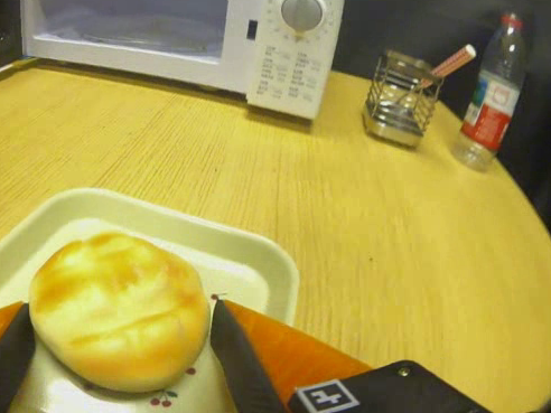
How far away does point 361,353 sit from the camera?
18.6 cm

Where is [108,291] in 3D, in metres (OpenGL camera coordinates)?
(-0.056, -0.036, -0.117)

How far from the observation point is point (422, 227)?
29.2 centimetres

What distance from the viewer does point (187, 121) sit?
33.6 centimetres

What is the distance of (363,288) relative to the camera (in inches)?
8.81

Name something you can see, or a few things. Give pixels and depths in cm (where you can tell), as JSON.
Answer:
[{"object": "white rounded-square plate", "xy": [230, 260], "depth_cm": 20.8}, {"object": "clear plastic bottle", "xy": [491, 106]}, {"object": "round golden bun", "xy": [120, 316], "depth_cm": 11.3}, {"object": "wire holder", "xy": [401, 97]}, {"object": "white microwave", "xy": [297, 19], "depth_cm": 30.0}]

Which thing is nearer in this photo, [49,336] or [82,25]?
[49,336]

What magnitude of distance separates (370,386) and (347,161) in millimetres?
280

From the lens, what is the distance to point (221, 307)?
0.496ft

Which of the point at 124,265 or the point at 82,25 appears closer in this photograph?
the point at 124,265

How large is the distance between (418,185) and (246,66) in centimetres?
22.4

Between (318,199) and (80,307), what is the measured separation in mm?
207

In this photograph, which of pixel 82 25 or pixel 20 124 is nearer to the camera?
pixel 20 124

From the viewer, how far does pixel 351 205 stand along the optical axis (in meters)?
0.290

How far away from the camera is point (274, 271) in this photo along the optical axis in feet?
0.663

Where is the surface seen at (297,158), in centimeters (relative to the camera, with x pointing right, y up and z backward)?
(2.1, 4.8, -32.7)

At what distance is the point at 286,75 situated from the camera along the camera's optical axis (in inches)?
13.78

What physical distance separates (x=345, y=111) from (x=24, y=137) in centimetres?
37.2
